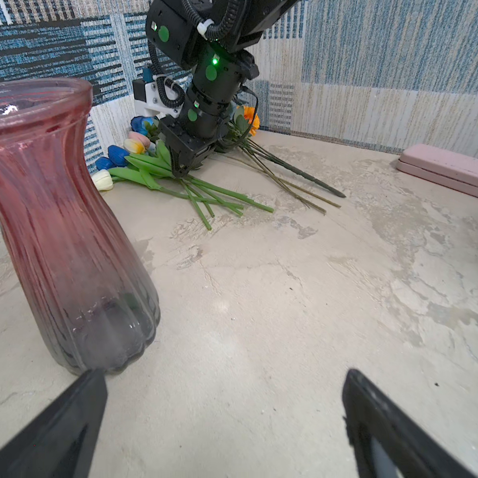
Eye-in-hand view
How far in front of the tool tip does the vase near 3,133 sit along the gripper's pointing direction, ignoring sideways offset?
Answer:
6.9 centimetres or so.
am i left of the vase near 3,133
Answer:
No
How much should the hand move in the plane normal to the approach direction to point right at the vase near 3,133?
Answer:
The gripper should go 9.9 centimetres left and 7.0 centimetres up.
